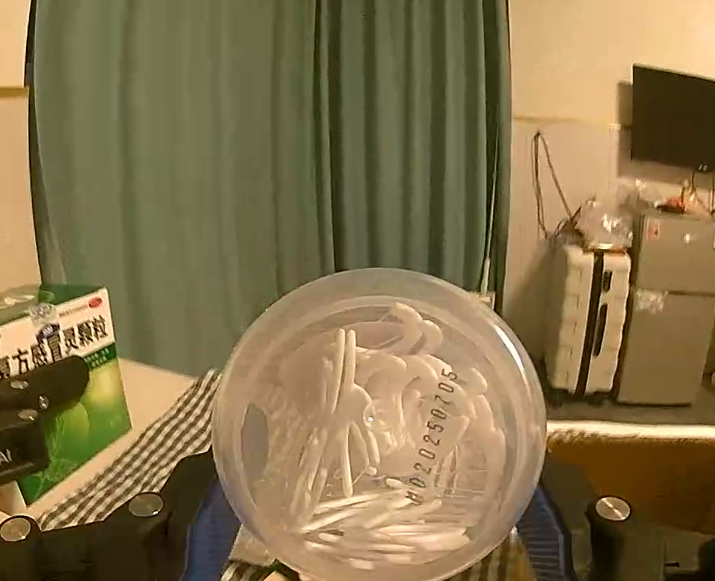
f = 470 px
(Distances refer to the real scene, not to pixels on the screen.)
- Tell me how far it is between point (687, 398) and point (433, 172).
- about 1.54 meters
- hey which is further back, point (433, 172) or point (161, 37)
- point (433, 172)
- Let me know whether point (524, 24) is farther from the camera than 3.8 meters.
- nope
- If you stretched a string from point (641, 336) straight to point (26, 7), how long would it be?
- about 2.15 meters
